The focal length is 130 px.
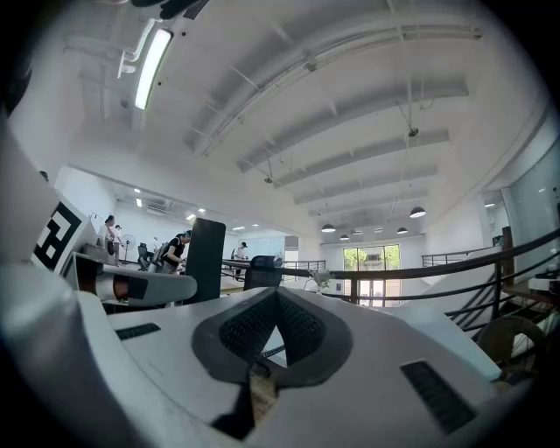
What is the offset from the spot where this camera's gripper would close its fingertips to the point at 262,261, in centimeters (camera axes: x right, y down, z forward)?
(-18.6, 38.4, 135.5)

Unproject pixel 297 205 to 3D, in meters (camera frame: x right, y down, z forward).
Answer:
(0.854, -0.837, 6.165)

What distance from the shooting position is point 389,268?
558.3 centimetres

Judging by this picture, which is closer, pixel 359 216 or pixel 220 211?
pixel 220 211

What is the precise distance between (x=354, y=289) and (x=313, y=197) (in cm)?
476.9

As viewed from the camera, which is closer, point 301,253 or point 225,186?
point 225,186

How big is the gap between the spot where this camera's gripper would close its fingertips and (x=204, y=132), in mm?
3238

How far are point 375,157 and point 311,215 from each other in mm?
4282

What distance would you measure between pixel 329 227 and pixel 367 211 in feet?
8.769

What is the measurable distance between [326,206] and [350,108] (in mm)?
4561

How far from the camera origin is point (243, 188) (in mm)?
4127

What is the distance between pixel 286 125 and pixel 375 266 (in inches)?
297.56

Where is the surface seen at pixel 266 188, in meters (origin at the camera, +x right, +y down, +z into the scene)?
(-0.498, -1.273, 4.785)

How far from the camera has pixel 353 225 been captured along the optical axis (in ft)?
21.497

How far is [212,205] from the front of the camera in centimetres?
341.2

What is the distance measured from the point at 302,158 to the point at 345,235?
5013 millimetres

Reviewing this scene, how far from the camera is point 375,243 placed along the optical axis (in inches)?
238.32

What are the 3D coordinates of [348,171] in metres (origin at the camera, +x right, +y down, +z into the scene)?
(2.193, -1.626, 3.782)

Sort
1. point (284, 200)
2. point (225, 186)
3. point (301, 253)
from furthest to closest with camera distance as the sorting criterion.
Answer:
point (301, 253) > point (284, 200) > point (225, 186)

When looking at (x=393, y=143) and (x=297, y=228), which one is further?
(x=297, y=228)

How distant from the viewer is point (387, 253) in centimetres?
576.0

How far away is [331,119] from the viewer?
2.106 metres

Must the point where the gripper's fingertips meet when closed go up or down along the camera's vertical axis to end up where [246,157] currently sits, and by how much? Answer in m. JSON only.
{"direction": "up", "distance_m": 1.844}

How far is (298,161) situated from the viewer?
3.607 meters

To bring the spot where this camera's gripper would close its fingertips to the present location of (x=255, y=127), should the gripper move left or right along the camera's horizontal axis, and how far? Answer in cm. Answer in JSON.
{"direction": "left", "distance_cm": 50.7}

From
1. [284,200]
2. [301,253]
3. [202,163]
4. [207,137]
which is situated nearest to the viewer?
[207,137]

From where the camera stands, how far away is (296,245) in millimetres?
6502
